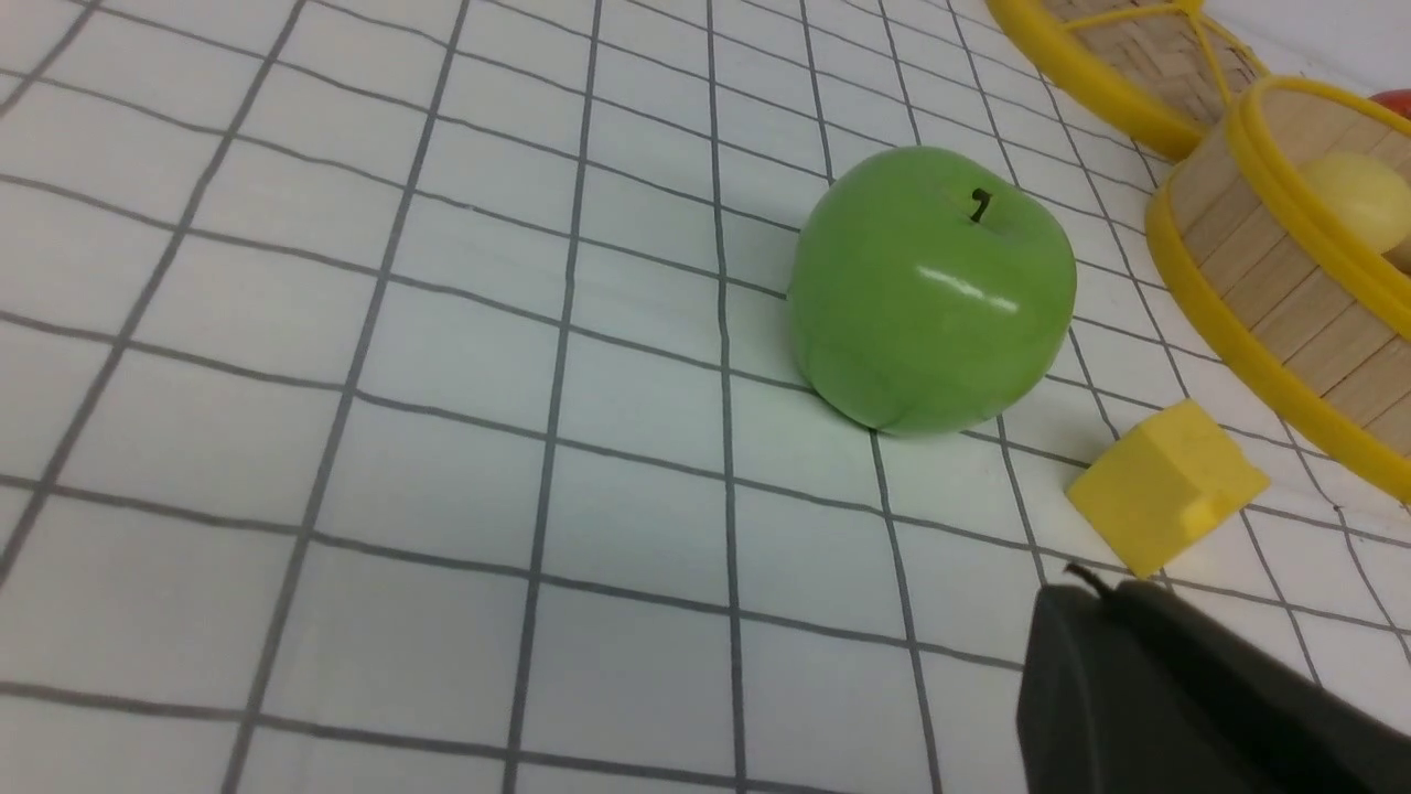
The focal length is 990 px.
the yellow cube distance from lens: 28.0 cm
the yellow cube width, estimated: 4.7 cm
